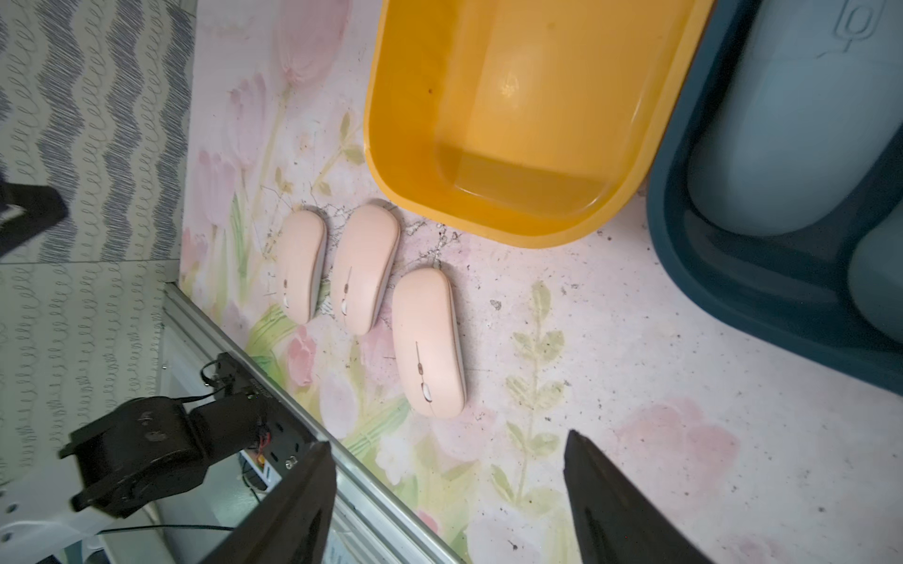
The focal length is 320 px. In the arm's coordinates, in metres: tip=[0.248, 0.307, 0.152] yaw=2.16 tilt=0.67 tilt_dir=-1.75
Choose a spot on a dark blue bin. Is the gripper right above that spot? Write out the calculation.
Dark blue bin: pixel (769, 285)
Spot straight below the gripper: (550, 353)
Gap right in the image: about 0.106 m
Gap up in the image: about 0.047 m
Image right, in the arm's axes = (cos(yaw), sin(yaw)) = (cos(2.16), sin(2.16)) = (-0.556, 0.831)
Image up, in the arm's axes = (-sin(yaw), cos(yaw)) = (-0.831, -0.556)
Move = gap right * image right + gap up * image up = 0.106 * (-0.556, 0.831) + 0.047 * (-0.831, -0.556) = (-0.098, 0.062) m
New position = tip + move = (0.248, 0.307) + (-0.098, 0.062) = (0.150, 0.369) m
Length of the move = sqrt((-0.098)^2 + 0.062^2) = 0.116 m
Lined up (within 0.02 m)? 0.116 >= 0.02, so no
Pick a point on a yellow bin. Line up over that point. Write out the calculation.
Yellow bin: pixel (522, 97)
Spot straight below the gripper: (550, 353)
Gap right in the image: about -0.017 m
Gap up in the image: about 0.162 m
Image right, in the arm's axes = (cos(yaw), sin(yaw)) = (cos(2.16), sin(2.16)) = (-0.556, 0.831)
Image up, in the arm's axes = (-sin(yaw), cos(yaw)) = (-0.831, -0.556)
Move = gap right * image right + gap up * image up = -0.017 * (-0.556, 0.831) + 0.162 * (-0.831, -0.556) = (-0.125, -0.104) m
New position = tip + move = (0.248, 0.307) + (-0.125, -0.104) = (0.123, 0.203) m
Length of the move = sqrt((-0.125)^2 + (-0.104)^2) = 0.163 m
Already lined up (within 0.02 m)? 0.163 >= 0.02, so no
